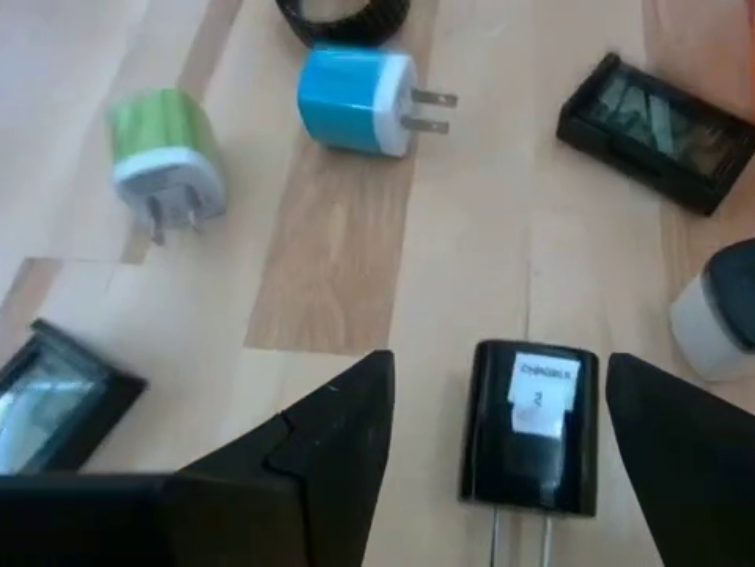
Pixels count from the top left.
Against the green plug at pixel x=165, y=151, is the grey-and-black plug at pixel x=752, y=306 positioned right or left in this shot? Right.
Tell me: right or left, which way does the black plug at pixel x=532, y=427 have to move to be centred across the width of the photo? Left.
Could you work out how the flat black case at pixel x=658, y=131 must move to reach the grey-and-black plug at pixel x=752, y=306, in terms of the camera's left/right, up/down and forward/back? Right: 2 millimeters, down: 58 millimeters, back: 52 millimeters.
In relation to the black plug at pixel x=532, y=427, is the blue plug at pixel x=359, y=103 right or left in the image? Left.
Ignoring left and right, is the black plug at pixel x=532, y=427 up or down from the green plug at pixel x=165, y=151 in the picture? Down.
